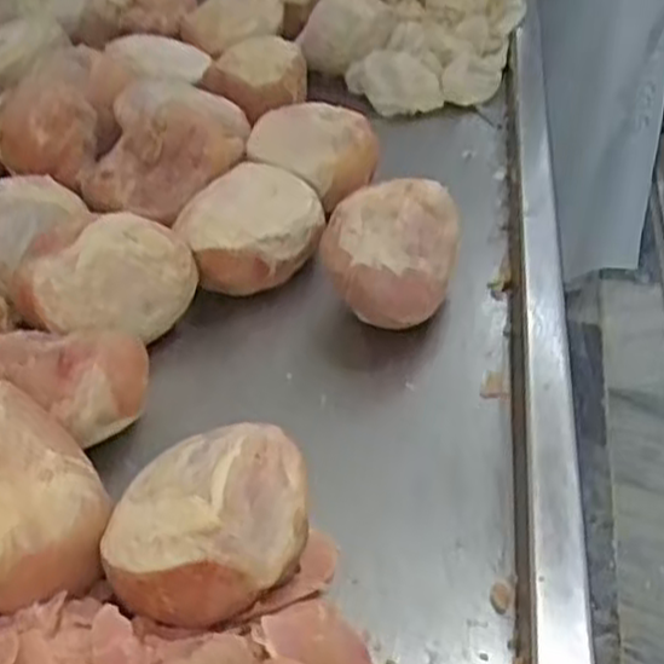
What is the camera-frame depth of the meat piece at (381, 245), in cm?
79.7
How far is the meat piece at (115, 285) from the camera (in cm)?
79.2
